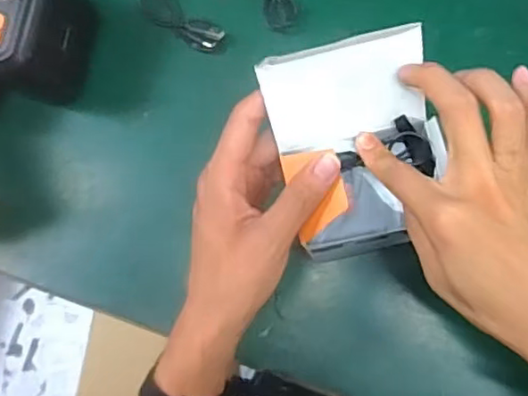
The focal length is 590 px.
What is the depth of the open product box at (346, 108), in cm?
36.2
